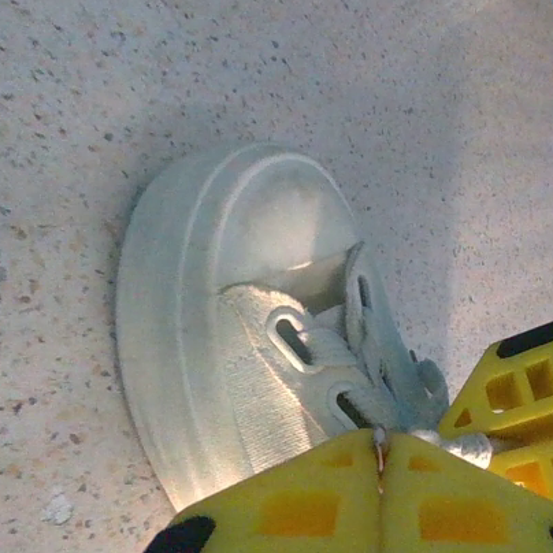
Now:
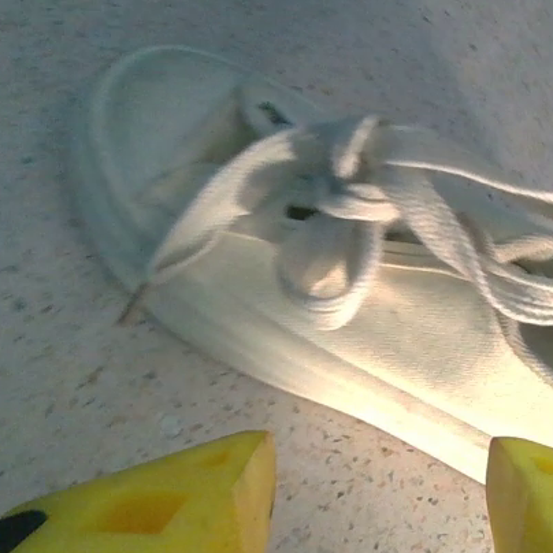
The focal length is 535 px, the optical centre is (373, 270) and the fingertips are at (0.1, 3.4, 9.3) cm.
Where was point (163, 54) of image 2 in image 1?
[318, 177]
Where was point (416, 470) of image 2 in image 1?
out of view
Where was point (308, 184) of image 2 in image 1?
[371, 387]
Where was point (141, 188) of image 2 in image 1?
[232, 282]
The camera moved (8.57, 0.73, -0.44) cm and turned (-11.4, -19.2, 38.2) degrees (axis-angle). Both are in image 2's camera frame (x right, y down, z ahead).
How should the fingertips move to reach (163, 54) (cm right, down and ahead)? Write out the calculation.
In image 1: (318, 177)
Lens distortion: small
Corrected for the turn = (318, 177) rotated by (11.4, 19.2, -38.2) degrees = (403, 67)
Disparity in x = 403 - 163 = 240 px
Pixels from centre = 403 - 373 = 30 px
Depth = (focal length · move right - pixels from centre · move ahead) / disparity = (535 · 8.57 - 30 · (-0.44)) / 240 = (4584.95 - (-13.2)) / 240 = 4598.15 / 240 = 19.2 cm
Right of the camera = (x - centre x) · depth / focal length = (163 - 373) · 19.2 / 535 = -7.5 cm
Down from the camera = (y - centre y) · depth / focal length = (54 - 270) · 19.2 / 535 = -7.8 cm
Offset = (right, down, depth) - fingertips = (-7.5, -7.8, 19.2) - (0.1, 3.4, 9.3) = (-7.6, -11.2, 9.9) cm
Is that point where the fingertips would close? no
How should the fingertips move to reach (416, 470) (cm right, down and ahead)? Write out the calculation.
In image 1: out of view, so can't triangulate
Depth by eye ≈ 20.2 cm
Right of the camera = (x - centre x) · depth / focal length = (416 - 373) · 20.2 / 535 = 1.6 cm
Down from the camera = (y - centre y) · depth / focal length = (470 - 270) · 20.2 / 535 = 7.6 cm
Offset = (right, down, depth) - fingertips = (1.6, 7.6, 20.2) - (0.1, 3.4, 9.3) = (1.5, 4.2, 10.9) cm
Is that point where the fingertips would close? no
